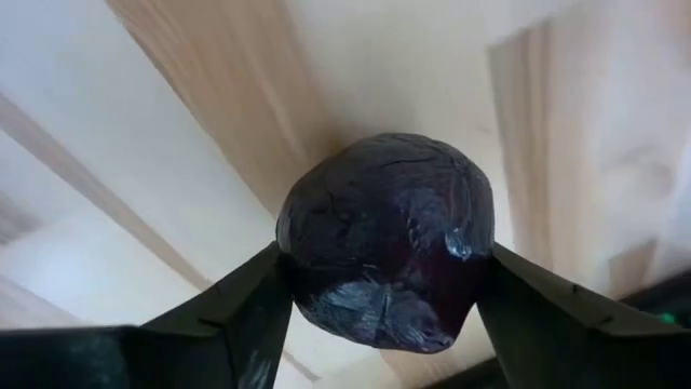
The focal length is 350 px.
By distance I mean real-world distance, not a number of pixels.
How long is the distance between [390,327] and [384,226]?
0.074 ft

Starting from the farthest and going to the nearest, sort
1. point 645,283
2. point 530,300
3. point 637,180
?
point 645,283 → point 637,180 → point 530,300

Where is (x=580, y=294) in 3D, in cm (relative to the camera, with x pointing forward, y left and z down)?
(7.0, -4.7, 2.0)

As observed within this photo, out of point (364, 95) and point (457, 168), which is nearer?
point (457, 168)

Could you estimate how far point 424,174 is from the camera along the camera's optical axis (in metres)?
0.077

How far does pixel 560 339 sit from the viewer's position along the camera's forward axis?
0.066 metres

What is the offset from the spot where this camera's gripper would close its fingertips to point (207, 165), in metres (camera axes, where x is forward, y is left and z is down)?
(0.001, 0.055, -0.028)

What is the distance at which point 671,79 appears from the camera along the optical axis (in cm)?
13.2

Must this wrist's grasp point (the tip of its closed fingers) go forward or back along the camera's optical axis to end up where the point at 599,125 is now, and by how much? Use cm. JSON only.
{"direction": "forward", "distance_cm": 2.8}

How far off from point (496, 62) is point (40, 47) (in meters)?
0.124

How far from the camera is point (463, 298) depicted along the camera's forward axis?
8.0 centimetres

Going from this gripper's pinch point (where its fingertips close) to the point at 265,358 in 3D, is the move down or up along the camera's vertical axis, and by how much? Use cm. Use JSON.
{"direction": "down", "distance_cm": 1.8}

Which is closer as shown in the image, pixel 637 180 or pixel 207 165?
pixel 207 165

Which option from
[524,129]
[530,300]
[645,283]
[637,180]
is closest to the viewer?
[530,300]

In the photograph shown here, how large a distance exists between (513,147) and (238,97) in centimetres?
10.1

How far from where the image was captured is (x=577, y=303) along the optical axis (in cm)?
6.6

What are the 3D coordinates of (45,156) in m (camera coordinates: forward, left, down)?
(0.097, 0.085, -0.011)

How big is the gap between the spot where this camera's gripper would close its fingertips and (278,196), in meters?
0.042

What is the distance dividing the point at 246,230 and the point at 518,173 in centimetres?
11.0

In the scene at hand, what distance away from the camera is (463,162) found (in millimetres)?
83

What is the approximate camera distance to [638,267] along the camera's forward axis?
213 millimetres

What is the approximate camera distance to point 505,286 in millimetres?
84

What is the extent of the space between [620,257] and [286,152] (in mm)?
204

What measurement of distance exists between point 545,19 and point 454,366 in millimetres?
212

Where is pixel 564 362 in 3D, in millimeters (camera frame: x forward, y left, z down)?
(65, -40, 31)

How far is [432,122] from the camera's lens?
11.9cm

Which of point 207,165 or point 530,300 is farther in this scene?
point 207,165
